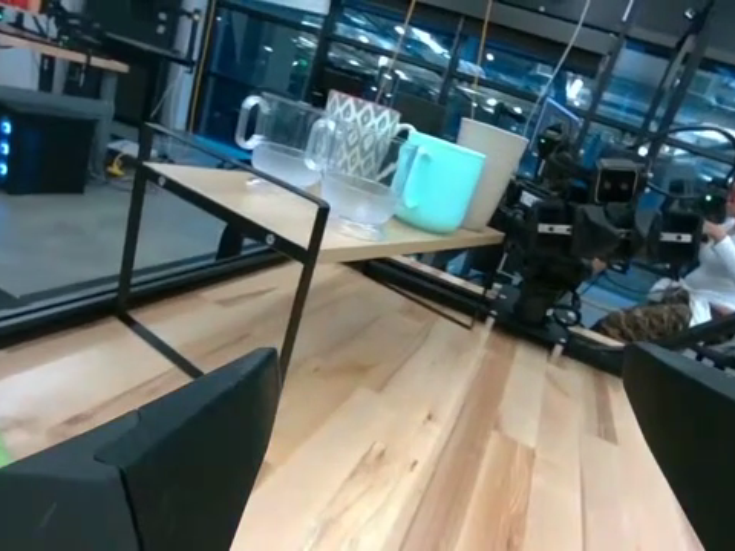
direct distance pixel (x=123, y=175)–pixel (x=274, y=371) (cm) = 433
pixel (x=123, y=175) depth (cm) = 395
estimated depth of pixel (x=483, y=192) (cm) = 59
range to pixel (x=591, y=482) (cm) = 43
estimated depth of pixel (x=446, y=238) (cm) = 52
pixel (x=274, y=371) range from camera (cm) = 11
